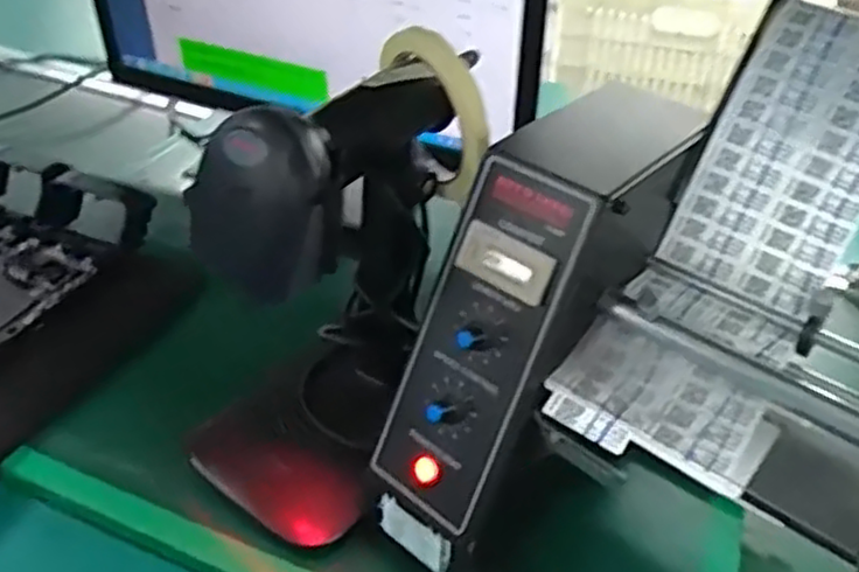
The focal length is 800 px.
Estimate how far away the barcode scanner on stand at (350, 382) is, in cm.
45.8
